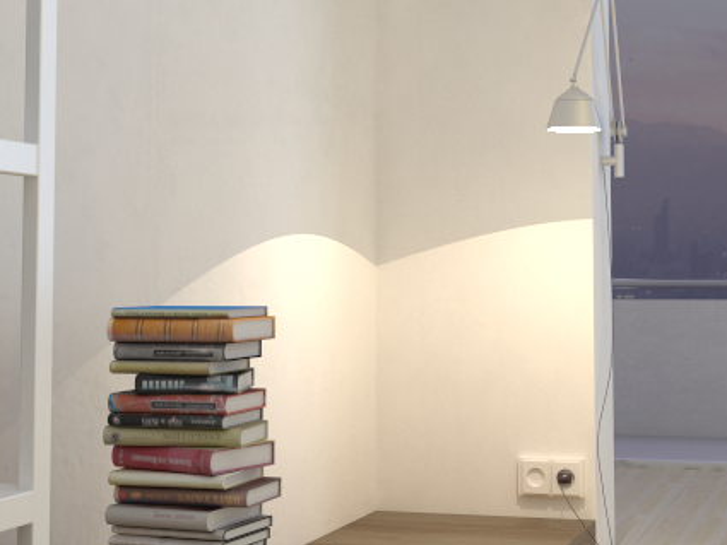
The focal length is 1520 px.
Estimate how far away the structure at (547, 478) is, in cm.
468.4
